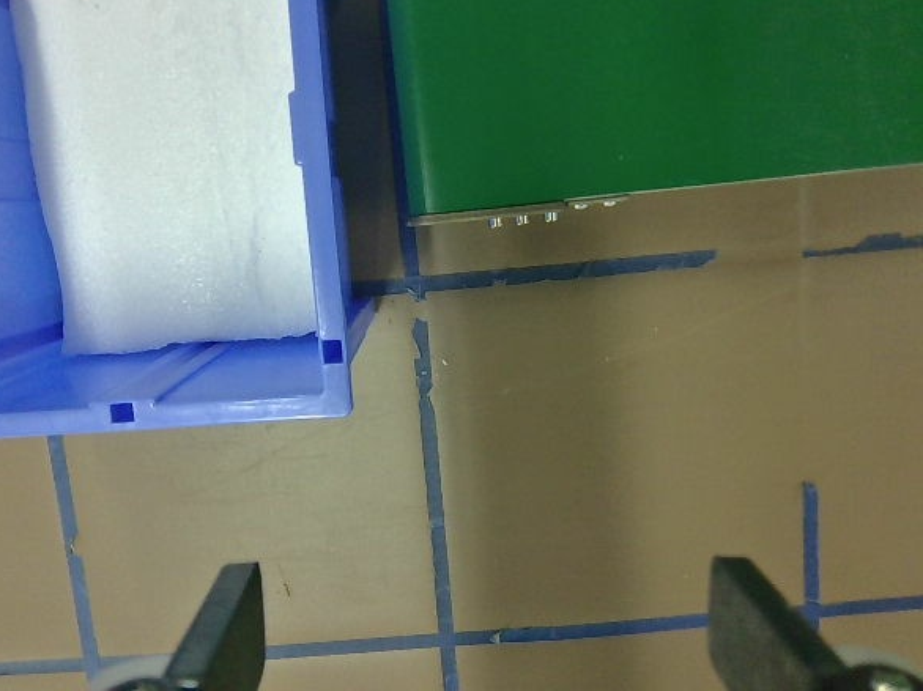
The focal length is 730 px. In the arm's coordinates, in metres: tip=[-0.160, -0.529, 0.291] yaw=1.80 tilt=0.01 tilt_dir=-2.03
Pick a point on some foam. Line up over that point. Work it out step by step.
Foam: pixel (155, 36)
Spot straight below the gripper: (451, 358)
Offset right in the picture ≈ -0.158 m
Offset up in the picture ≈ 0.188 m
Picture right, in the arm's axes = (cos(yaw), sin(yaw)) = (cos(1.80), sin(1.80)) = (-0.227, 0.974)
Picture up, in the arm's axes = (-sin(yaw), cos(yaw)) = (-0.974, -0.227)
Move = offset right * picture right + offset up * picture up = -0.158 * (-0.227, 0.974) + 0.188 * (-0.974, -0.227) = (-0.147, -0.197) m
New position = tip + move = (-0.160, -0.529) + (-0.147, -0.197) = (-0.307, -0.726) m
Length of the move = sqrt((-0.147)^2 + (-0.197)^2) = 0.246 m
Lined up to begin with (within 0.02 m)? 0.246 >= 0.02, so no
